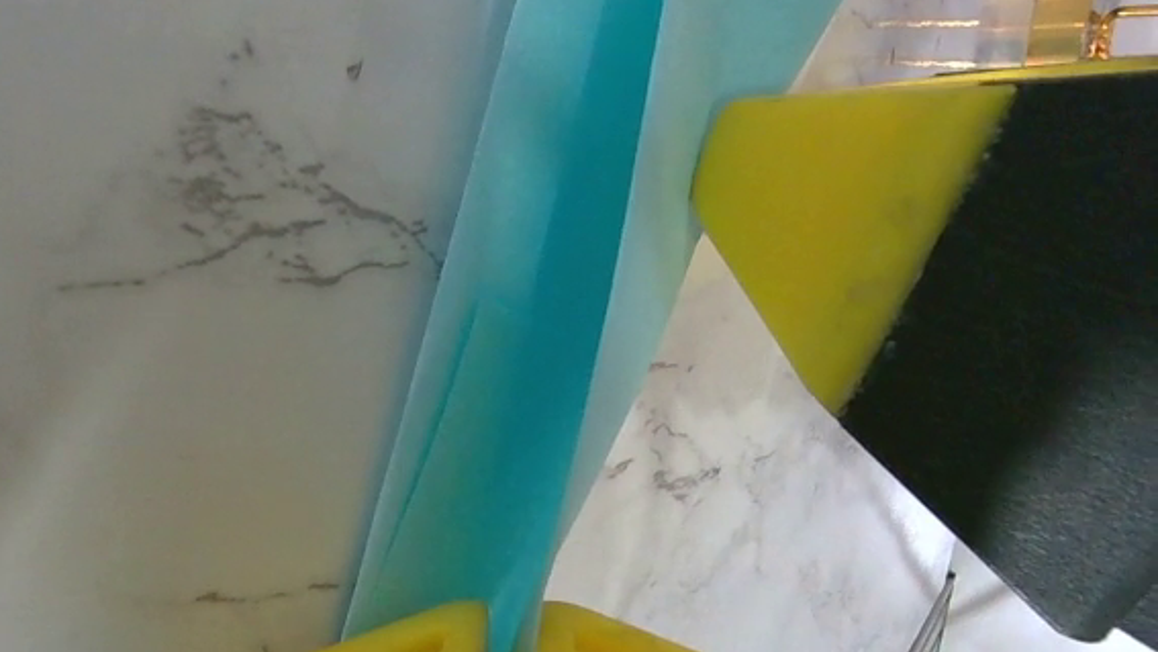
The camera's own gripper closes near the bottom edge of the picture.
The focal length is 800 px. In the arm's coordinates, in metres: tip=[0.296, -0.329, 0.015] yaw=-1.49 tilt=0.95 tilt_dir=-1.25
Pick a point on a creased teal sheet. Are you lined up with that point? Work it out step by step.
Creased teal sheet: at (634, 33)
Where the gripper would land if it went straight down: (463, 620)
Gap right in the image ≈ 0.025 m
Gap up in the image ≈ 0.068 m
Image right, in the arm's axes = (cos(yaw), sin(yaw)) = (cos(-1.49), sin(-1.49)) = (0.081, -0.997)
Image up, in the arm's axes = (-sin(yaw), cos(yaw)) = (0.997, 0.081)
Move = gap right · image right + gap up · image up = 0.025 · (0.081, -0.997) + 0.068 · (0.997, 0.081) = (0.070, -0.019) m
Goal = tip + move = (0.296, -0.329) + (0.070, -0.019) = (0.366, -0.348) m
Distance to move = √(0.070² + (-0.019)²) = 0.073 m
Lined up (within 0.02 m)? 0.073 ≥ 0.02, so no
